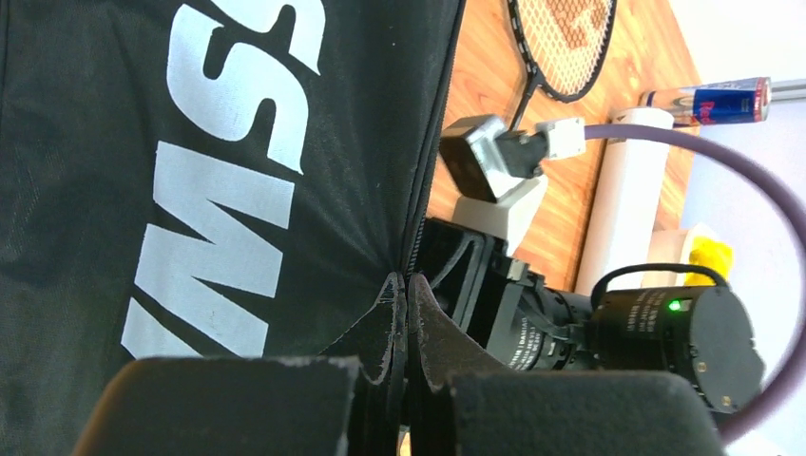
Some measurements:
Going by the photo, to move the bag seen at [222, 123] to where the racket seen at [561, 28] is, would you go right or left?
=> right
Which is it for the racket seen at [561, 28] to reach the bag seen at [222, 123]: farther from the camera, or closer to it?
=> closer
in the picture, is the racket seen at [561, 28] down or up relative to the bag seen at [222, 123]?
=> up
